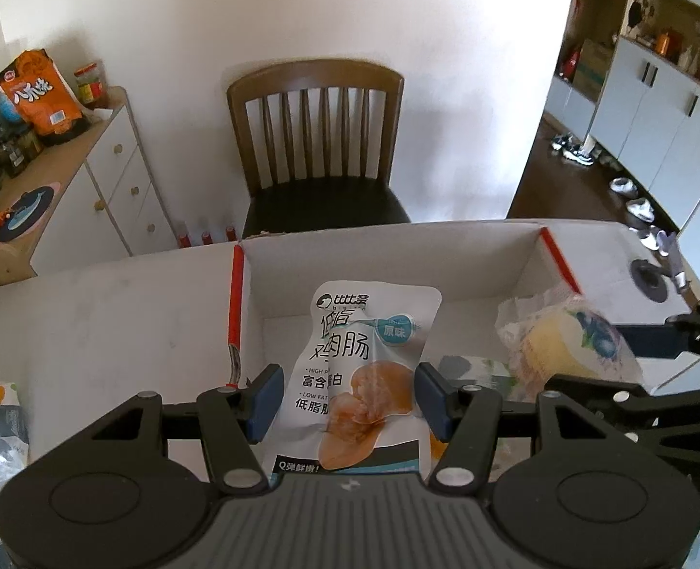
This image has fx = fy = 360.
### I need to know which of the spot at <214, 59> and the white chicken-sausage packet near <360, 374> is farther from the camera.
spot at <214, 59>

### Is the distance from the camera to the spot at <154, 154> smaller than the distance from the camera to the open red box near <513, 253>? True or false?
False

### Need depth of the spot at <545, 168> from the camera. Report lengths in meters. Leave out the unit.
1.965

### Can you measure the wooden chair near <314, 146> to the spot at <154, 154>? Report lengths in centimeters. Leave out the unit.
48.1

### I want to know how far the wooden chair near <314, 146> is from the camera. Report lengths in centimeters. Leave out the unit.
98.5

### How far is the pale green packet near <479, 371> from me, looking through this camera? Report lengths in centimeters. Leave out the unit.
28.4

